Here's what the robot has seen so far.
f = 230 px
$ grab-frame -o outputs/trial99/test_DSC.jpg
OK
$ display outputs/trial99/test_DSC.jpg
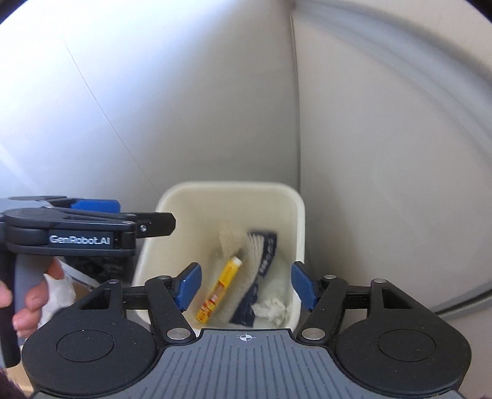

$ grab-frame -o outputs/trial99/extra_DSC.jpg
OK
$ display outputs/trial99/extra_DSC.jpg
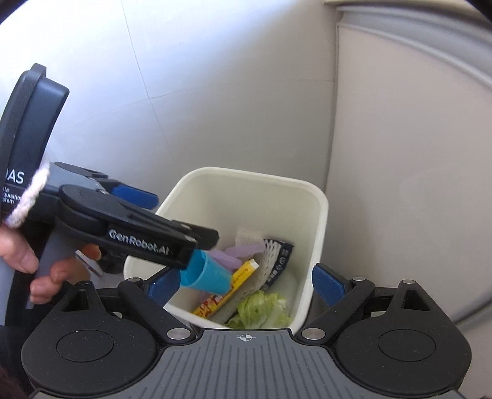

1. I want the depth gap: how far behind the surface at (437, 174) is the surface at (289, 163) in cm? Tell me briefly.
Roughly 33.1 centimetres farther from the camera.
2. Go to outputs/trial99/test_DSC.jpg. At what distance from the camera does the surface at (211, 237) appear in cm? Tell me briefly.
Maybe 37.4 centimetres.
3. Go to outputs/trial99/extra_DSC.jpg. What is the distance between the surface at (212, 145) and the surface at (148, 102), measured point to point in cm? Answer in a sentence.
I'd say 16.0 centimetres.
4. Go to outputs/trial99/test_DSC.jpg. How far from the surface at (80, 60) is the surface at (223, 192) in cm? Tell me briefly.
Best guess: 30.3 centimetres.
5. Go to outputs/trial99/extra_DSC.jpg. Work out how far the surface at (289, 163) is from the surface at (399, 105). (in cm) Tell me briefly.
About 29.9 centimetres.
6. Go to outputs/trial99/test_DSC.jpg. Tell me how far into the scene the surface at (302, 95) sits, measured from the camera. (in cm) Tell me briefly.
Looks like 33.3 centimetres.
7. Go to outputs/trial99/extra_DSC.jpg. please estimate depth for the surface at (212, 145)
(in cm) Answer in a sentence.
The depth is 45.5 centimetres.
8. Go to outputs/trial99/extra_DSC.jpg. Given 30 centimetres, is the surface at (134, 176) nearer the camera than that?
no
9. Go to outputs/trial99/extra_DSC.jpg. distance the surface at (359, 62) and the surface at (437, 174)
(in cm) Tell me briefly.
Close to 21.5 centimetres.
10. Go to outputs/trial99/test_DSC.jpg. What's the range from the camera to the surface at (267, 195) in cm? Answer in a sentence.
Its depth is about 29.9 centimetres.
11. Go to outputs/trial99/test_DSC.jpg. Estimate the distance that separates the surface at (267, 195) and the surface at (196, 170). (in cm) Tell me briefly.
Roughly 19.1 centimetres in a straight line.
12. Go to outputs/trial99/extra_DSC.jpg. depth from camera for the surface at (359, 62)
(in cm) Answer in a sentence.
It's 25.3 centimetres away.
